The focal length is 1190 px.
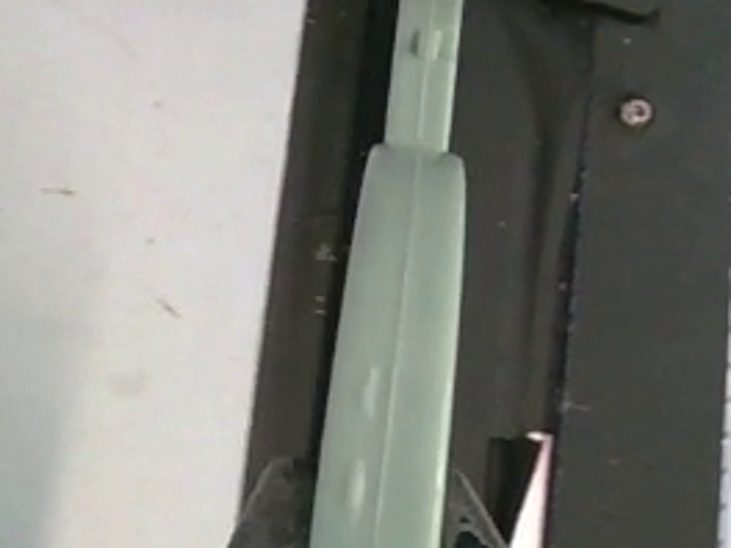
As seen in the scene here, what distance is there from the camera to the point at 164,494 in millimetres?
296

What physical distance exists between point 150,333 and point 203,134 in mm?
56

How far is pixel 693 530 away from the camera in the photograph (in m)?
0.346

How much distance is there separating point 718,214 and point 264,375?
15.7 cm

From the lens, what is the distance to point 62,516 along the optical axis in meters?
0.286

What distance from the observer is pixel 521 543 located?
32.5 centimetres

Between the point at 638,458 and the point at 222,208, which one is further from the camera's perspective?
the point at 638,458

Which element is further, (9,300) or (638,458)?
(638,458)

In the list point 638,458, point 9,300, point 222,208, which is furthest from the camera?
point 638,458

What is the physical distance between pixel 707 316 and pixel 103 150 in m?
0.186

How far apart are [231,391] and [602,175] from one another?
132 mm

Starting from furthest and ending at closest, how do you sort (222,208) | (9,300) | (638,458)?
(638,458) > (222,208) > (9,300)

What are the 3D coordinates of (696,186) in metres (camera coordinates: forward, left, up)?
(0.373, -0.104, 0.027)

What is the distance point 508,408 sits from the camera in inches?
13.18

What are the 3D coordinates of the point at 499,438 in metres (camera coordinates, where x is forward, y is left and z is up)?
(0.331, -0.038, -0.046)

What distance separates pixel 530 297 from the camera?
0.345m

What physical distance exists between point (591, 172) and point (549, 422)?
0.253ft

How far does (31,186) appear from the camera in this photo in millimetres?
300

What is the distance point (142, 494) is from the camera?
11.57 inches

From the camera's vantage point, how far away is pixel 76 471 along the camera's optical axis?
289mm

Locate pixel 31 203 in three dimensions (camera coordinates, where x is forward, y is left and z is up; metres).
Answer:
(0.299, 0.083, 0.017)

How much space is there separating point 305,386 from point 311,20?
10.4 cm
